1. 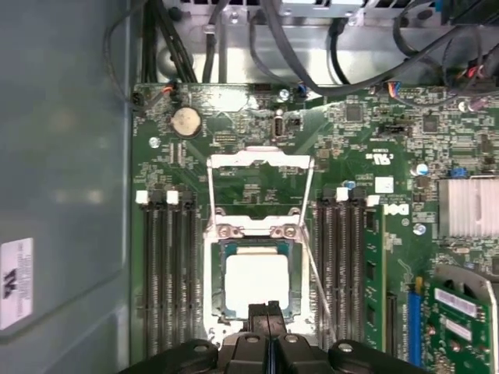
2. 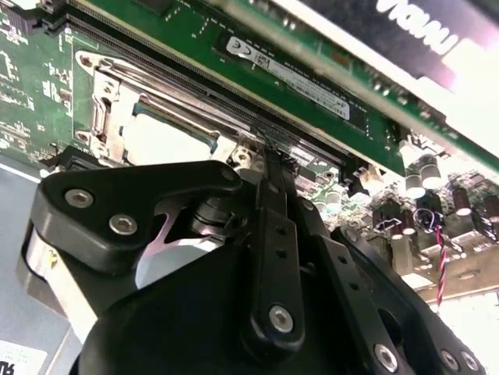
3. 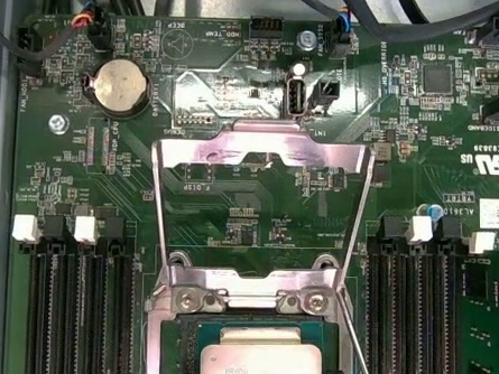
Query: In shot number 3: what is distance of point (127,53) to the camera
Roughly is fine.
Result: About 0.17 m.
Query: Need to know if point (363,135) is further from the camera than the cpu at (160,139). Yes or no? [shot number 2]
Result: No.
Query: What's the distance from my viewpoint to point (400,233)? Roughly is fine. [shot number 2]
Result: About 0.17 m.
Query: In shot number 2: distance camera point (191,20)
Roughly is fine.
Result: About 0.10 m.
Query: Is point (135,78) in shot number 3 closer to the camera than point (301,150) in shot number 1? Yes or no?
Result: Yes.
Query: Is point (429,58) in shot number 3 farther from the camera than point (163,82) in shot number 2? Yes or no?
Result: Yes.
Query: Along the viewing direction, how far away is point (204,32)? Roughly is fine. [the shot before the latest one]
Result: About 0.10 m.
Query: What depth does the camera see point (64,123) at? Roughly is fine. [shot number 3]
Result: About 0.17 m.
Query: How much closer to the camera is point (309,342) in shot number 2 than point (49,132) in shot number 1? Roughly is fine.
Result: 0.06 m.
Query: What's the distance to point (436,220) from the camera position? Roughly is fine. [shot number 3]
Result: About 0.16 m.
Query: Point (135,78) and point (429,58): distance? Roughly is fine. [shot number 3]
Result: About 0.11 m.
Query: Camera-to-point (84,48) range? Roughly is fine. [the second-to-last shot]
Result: About 0.13 m.
